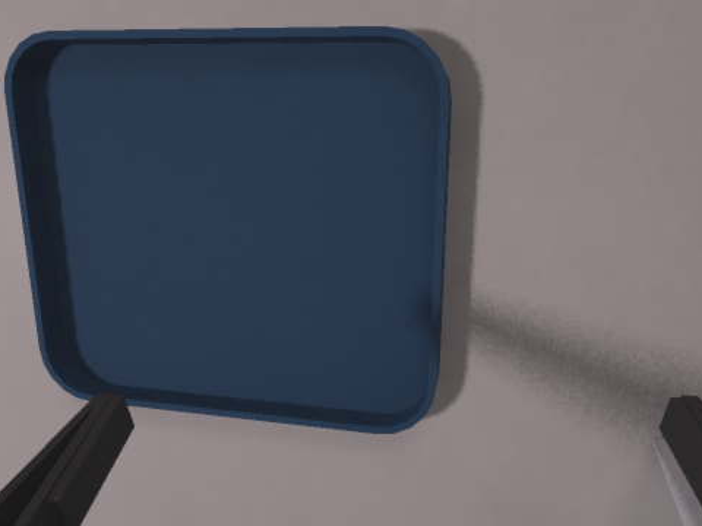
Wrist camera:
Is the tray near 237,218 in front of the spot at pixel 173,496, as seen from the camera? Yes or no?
Yes
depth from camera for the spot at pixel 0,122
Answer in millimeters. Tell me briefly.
Depth: 194 millimeters.
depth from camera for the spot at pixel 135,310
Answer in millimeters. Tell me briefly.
About 194 millimeters from the camera.
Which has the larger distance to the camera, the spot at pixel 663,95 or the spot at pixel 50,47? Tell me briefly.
My answer is the spot at pixel 50,47.
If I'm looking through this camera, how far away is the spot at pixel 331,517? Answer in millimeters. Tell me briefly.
Looks like 197 millimeters.
